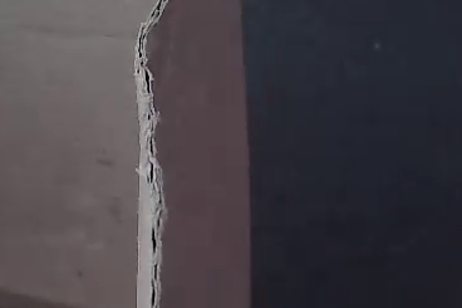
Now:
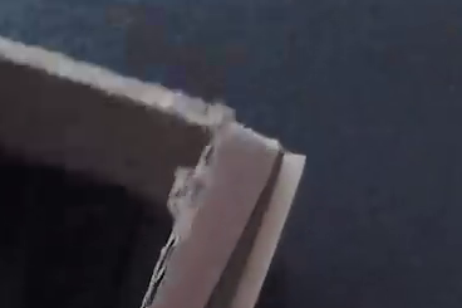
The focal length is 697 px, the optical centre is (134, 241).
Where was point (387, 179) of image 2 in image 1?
out of view
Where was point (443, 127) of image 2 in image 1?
[436, 231]
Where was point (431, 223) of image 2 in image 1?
out of view
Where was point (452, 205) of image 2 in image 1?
out of view
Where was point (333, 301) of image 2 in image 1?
out of view
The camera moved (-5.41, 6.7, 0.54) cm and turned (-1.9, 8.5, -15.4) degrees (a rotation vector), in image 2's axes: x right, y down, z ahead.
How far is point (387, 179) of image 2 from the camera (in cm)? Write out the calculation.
In image 1: out of view, so can't triangulate
Estimated depth ≈ 27.4 cm
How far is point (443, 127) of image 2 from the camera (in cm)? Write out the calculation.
In image 1: (436, 231)
Lens distortion: too large to triangulate
Estimated depth ≈ 28.1 cm
